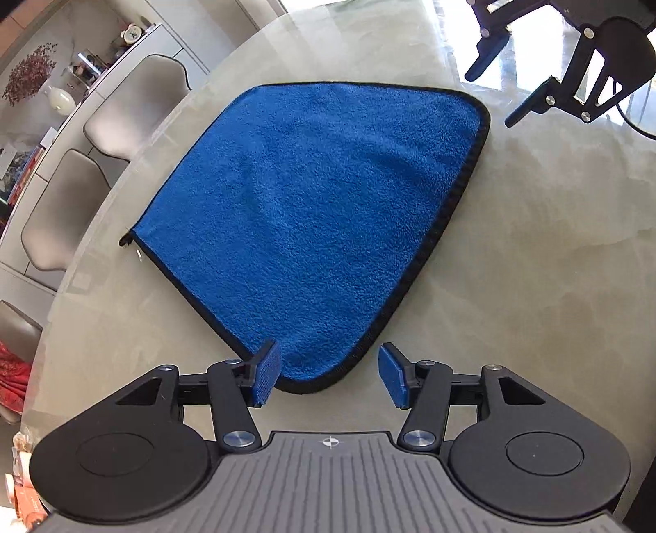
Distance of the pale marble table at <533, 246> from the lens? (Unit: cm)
15.3 cm.
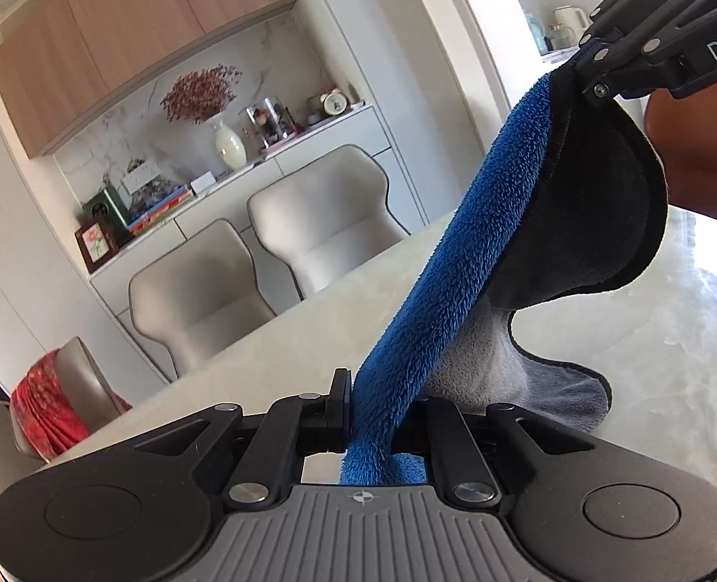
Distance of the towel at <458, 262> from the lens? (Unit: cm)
10.5 cm.
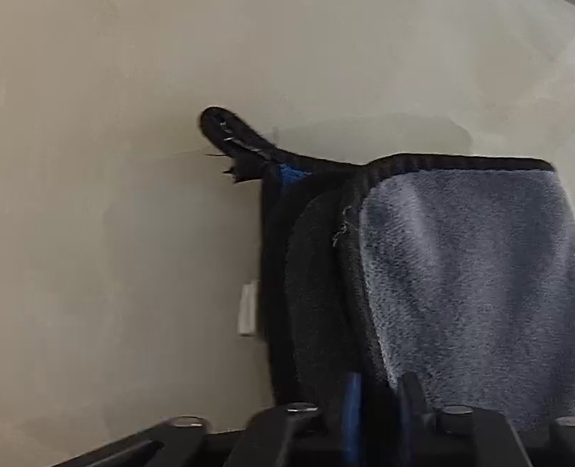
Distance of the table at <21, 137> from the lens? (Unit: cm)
18.1 cm.
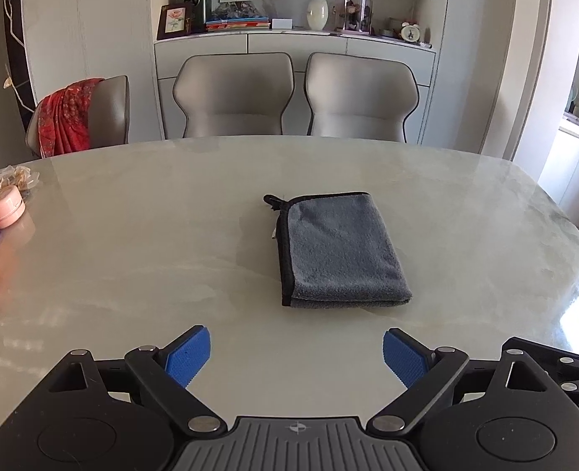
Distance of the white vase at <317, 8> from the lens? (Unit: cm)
110.9 cm.
